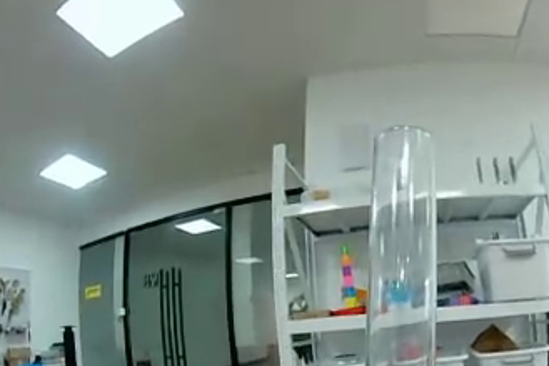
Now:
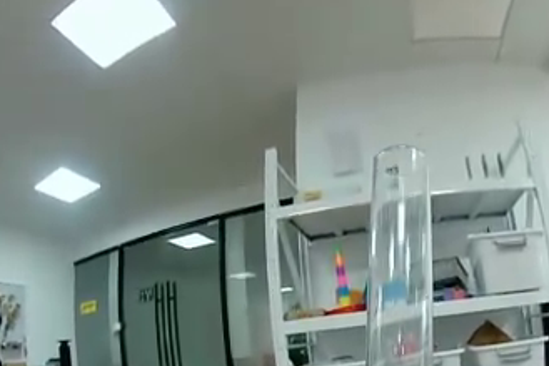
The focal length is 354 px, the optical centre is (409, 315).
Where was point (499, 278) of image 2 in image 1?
[506, 285]
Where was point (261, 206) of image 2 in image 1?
[268, 196]
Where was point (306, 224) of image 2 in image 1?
[313, 221]
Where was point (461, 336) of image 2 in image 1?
[465, 340]
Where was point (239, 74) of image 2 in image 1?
[249, 64]
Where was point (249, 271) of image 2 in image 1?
[255, 257]
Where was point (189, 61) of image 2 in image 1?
[198, 50]
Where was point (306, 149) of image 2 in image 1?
[315, 143]
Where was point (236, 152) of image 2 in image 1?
[244, 141]
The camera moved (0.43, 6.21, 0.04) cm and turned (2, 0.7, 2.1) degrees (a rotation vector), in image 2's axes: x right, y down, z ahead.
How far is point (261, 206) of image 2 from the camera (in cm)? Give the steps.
In image 1: (268, 196)
Lens distortion: too large to triangulate
Depth by eye ≈ 313.7 cm
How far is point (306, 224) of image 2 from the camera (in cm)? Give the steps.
In image 1: (313, 221)
Lens distortion: too large to triangulate
Depth by eye ≈ 158.0 cm
